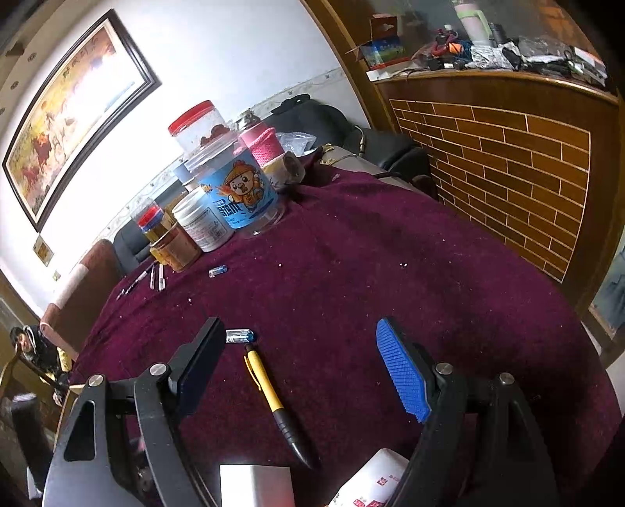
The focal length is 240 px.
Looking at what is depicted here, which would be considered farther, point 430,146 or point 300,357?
point 430,146

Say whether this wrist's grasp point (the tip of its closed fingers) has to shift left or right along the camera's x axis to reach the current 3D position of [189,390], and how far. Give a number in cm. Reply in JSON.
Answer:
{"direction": "left", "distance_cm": 4.0}

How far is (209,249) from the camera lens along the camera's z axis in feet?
1.395

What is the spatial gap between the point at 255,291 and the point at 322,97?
1.608 metres

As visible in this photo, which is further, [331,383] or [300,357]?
[300,357]

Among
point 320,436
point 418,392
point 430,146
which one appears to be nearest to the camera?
point 418,392

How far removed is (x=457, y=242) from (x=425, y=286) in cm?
4.5

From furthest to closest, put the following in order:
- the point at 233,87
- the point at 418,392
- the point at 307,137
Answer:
the point at 233,87
the point at 307,137
the point at 418,392

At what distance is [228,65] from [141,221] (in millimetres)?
1434

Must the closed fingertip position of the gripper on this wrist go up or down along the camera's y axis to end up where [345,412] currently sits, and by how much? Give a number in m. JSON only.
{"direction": "down", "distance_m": 0.068}

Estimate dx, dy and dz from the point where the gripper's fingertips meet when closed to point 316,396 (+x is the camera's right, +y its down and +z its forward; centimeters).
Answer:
(1.1, 6.5, 2.4)

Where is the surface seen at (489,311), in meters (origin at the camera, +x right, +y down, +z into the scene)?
(0.124, 0.036, 0.119)

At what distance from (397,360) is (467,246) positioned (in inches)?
5.03

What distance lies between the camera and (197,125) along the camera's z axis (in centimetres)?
29.3

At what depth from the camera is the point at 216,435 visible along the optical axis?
6.14 inches

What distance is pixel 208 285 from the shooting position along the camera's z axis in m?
0.346

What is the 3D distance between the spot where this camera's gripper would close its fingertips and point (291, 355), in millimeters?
79

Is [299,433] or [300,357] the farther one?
[300,357]

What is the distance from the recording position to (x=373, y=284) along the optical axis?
0.673ft

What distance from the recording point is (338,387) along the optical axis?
152mm

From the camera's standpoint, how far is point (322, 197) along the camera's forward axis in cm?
32.2

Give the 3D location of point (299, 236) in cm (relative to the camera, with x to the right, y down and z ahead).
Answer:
(-0.2, -2.5, 31.6)

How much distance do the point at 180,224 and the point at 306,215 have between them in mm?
240

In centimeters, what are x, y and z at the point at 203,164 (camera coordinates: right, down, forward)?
(-14.1, -13.3, 31.4)

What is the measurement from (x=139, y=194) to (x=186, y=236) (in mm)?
1506

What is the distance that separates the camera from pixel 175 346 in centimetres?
27.6

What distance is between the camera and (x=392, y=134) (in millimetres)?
994
